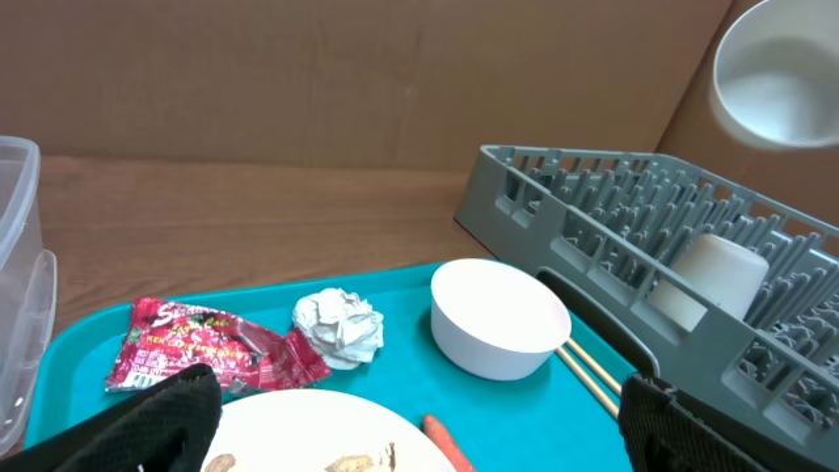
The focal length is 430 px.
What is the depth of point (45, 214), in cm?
39.4
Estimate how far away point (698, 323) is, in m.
0.345
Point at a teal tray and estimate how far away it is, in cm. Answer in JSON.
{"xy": [531, 424], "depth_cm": 31.2}
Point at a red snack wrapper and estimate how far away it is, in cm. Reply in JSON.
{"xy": [181, 334], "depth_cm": 28.0}
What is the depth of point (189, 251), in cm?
39.5
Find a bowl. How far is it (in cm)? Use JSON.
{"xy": [500, 315], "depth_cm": 35.0}
